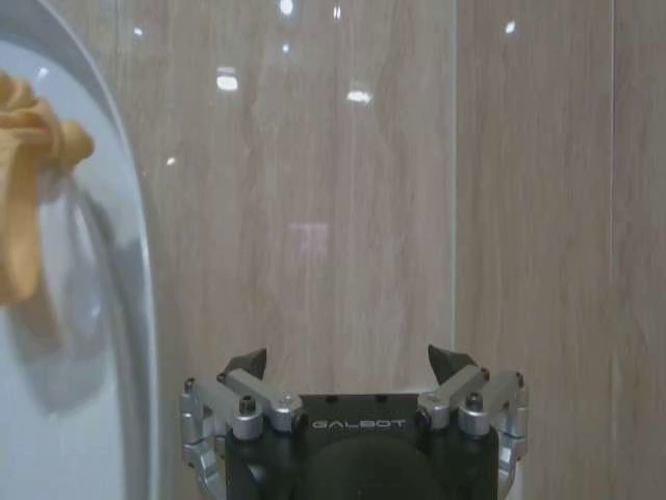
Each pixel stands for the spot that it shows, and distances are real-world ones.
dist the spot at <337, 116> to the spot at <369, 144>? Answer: It comes to 0.07 m.
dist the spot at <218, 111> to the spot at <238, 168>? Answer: It comes to 0.08 m.
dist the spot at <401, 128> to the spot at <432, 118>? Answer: It comes to 0.06 m.
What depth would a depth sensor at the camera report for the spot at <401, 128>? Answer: About 0.58 m.
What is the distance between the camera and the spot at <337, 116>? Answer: The camera is 0.57 m from the spot at <337, 116>.
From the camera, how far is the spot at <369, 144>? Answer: 0.58 m from the camera.
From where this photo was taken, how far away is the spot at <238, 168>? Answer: Around 0.56 m.
